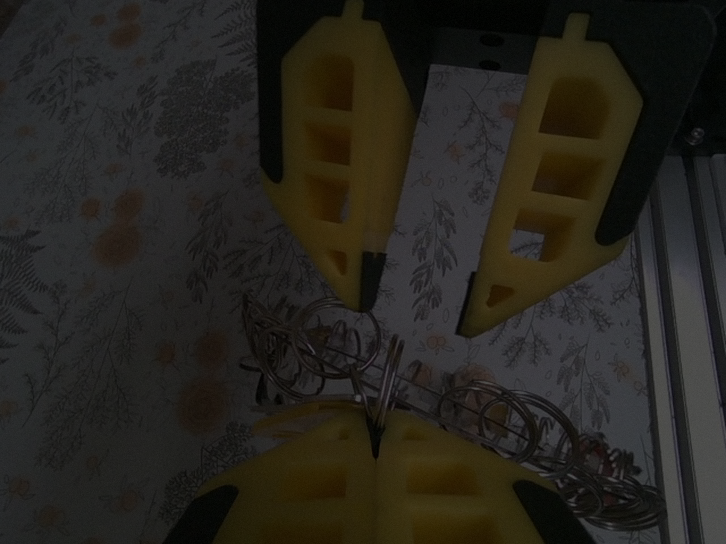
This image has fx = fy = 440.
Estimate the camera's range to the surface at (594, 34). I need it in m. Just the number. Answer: 0.073
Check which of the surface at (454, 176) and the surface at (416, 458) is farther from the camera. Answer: surface at (454, 176)
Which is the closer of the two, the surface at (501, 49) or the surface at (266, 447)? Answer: surface at (501, 49)
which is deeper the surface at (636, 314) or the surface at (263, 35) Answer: surface at (636, 314)
